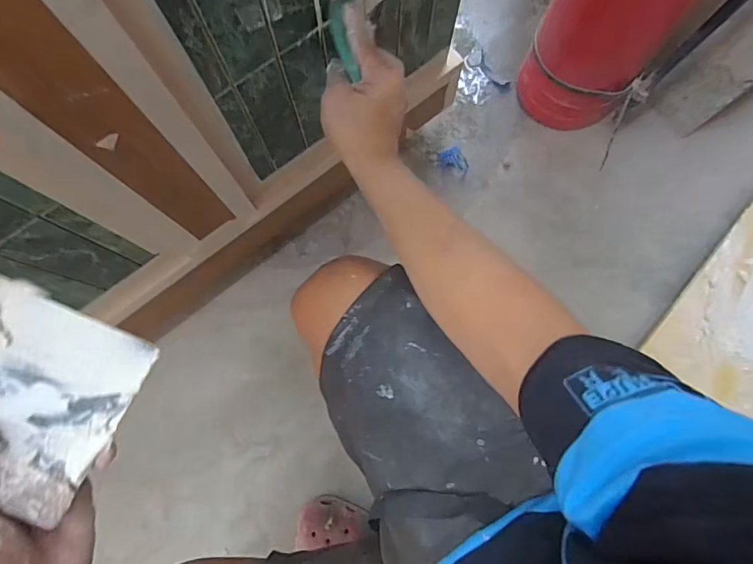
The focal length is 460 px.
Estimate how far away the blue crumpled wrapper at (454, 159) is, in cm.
76.0
